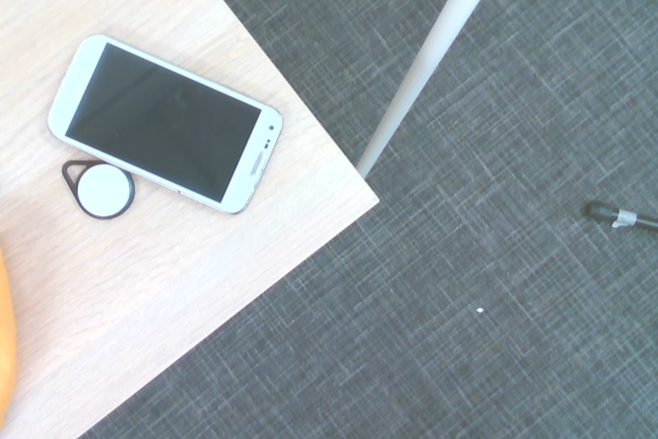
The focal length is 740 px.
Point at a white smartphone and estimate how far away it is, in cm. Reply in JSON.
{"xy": [167, 124], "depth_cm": 43.2}
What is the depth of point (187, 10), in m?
0.44
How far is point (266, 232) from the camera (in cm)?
43.6
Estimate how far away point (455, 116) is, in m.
1.15
